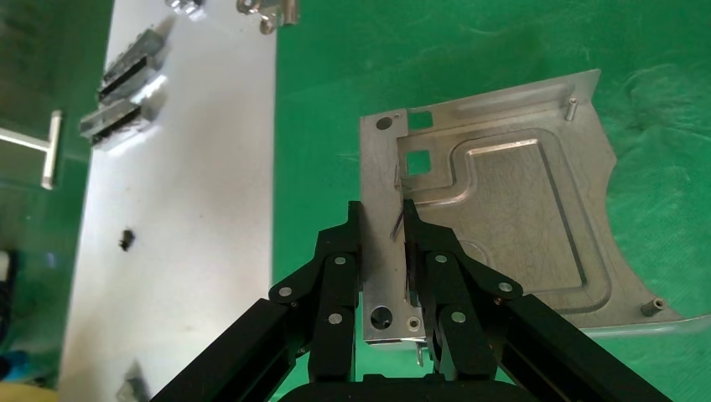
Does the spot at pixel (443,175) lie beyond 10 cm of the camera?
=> yes
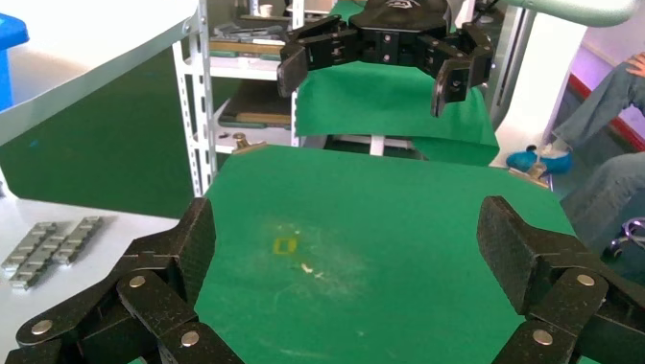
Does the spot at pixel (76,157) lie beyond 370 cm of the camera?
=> no
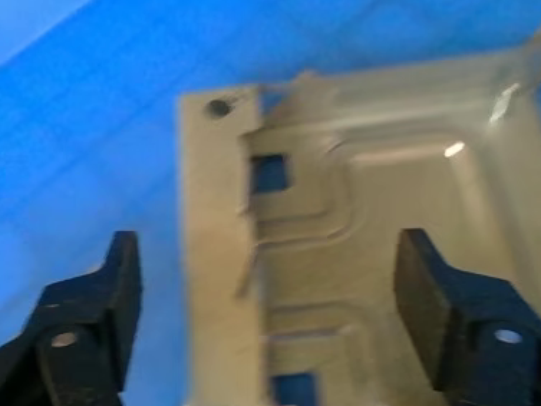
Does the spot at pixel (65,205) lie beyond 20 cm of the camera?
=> yes
